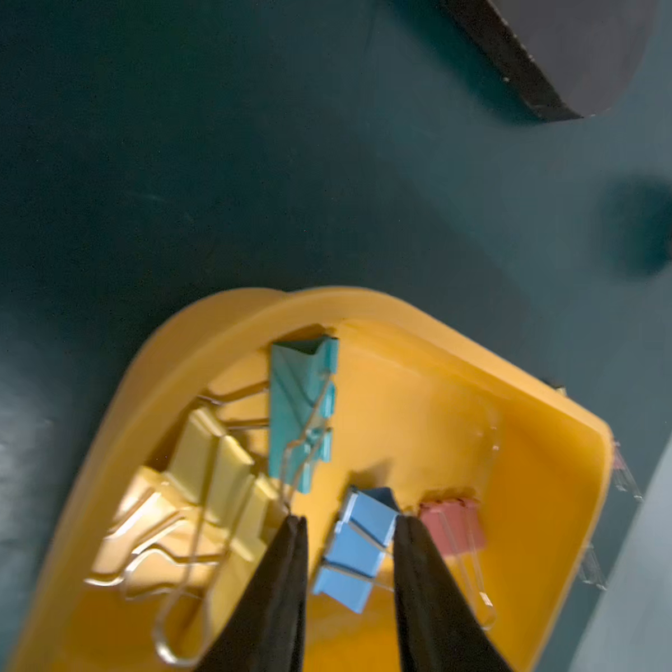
Input: What vertical jog, in the end effector's frame, puts the fingertips in line with the blue clip at (300,360) (millimeters)?
Output: up: 17
Input: Is the blue clip at (300,360) on the gripper's right or left side?
Output: left
Input: In the direction the gripper is pointing, how far off is the blue clip at (300,360) (millimeters)?
Output: 52
